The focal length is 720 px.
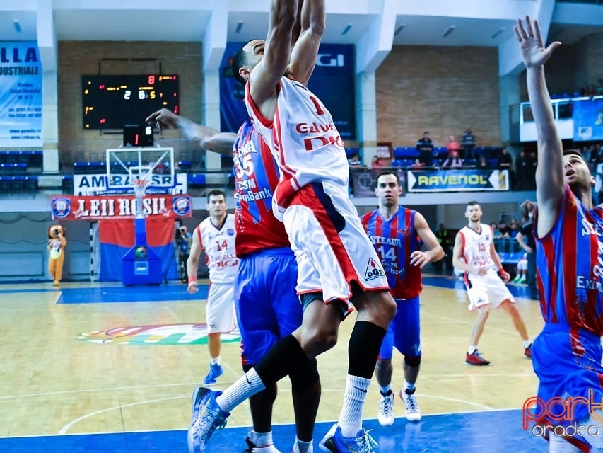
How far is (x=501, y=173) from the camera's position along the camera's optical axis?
82.6 feet

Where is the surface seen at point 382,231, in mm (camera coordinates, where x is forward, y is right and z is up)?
(5806, 656, -43)

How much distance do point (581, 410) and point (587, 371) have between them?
6.1 inches

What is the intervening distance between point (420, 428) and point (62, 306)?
11672mm

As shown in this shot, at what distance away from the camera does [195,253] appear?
781 cm

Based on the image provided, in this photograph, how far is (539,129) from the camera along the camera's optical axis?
2964mm

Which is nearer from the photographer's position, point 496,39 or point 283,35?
point 283,35

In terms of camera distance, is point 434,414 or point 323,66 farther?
point 323,66

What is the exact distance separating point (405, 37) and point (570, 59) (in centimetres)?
701

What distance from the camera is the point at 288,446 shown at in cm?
447

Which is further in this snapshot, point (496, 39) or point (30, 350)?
point (496, 39)

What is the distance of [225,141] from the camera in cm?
440

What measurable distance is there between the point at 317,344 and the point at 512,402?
3169 millimetres

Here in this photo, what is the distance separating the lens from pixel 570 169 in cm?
315

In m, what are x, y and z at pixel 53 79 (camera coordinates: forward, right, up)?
(25.33, -8.74, 5.17)

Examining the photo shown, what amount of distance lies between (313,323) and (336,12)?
73.0 ft

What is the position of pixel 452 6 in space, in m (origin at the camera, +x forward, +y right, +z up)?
(24.88, 5.23, 7.59)

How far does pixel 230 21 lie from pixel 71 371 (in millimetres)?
18801

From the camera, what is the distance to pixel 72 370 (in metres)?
7.64

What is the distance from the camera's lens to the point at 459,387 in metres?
6.49

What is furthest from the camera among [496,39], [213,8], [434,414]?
[496,39]

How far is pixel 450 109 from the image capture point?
1132 inches

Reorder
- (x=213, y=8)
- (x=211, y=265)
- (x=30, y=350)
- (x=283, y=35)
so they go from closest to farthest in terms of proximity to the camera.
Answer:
(x=283, y=35), (x=211, y=265), (x=30, y=350), (x=213, y=8)
